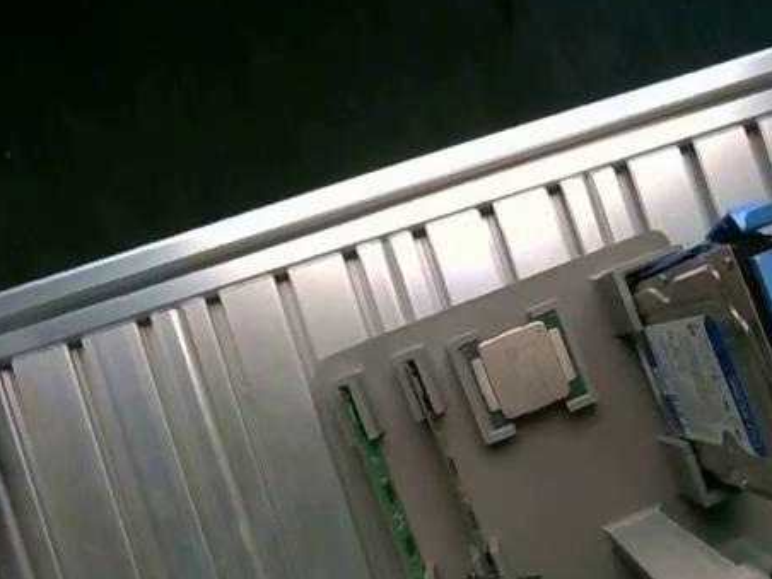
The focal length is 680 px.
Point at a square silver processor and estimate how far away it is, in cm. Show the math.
Position in the image: (518, 362)
Opposite edges: (480, 388), (559, 355)
Apparent size = √((559 - 480)² + (388 - 355)²) = 86 px
True size ≈ 4.5 cm
Depth = focal length × true size / apparent size = 680 × 4.5 / 86 = 35.6 cm
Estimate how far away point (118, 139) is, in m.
1.223
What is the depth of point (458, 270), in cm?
37.5
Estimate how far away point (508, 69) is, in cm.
126.5
